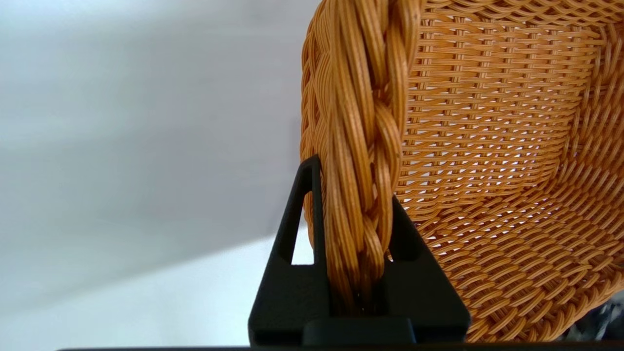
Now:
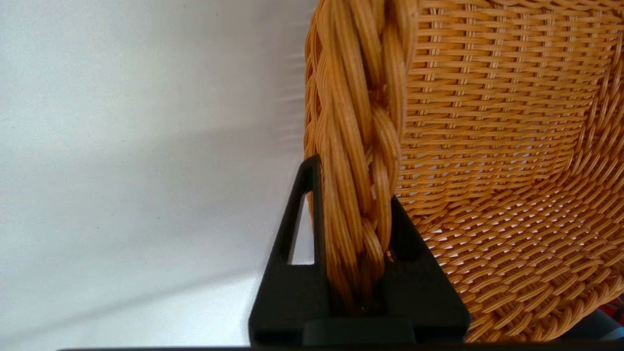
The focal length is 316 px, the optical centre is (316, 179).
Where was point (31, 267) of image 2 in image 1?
[262, 204]
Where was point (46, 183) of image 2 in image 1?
[286, 153]
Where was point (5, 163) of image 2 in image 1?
[276, 140]
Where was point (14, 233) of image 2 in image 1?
[264, 182]
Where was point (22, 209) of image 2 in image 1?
[272, 167]
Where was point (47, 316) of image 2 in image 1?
[256, 240]
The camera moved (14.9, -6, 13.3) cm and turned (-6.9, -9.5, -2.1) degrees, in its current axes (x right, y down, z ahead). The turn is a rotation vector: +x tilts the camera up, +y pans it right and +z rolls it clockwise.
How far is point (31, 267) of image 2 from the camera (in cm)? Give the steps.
In image 1: (262, 204)
Lens distortion: small
With the camera's turn undone = (262, 204) rotated by (6.9, 9.5, 2.1) degrees = (315, 165)
Parallax in x = 315 - 31 = 284 px
Pixels from centre = 315 - 316 = -1 px
Depth = (focal length * move right - pixels from centre * move ahead) / parallax = (316 * 14.9 - (-1) * 13.3) / 284 = (4708.4 - (-13.3)) / 284 = 4721.7 / 284 = 16.6 cm
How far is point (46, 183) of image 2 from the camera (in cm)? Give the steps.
In image 1: (286, 153)
Lens distortion: small
With the camera's turn undone = (286, 153) rotated by (6.9, 9.5, 2.1) degrees = (340, 114)
Parallax in x = 340 - 46 = 294 px
Pixels from centre = 340 - 316 = 24 px
Depth = (focal length * move right - pixels from centre * move ahead) / parallax = (316 * 14.9 - 24 * 13.3) / 294 = (4708.4 - 319.2) / 294 = 4389.2 / 294 = 14.9 cm
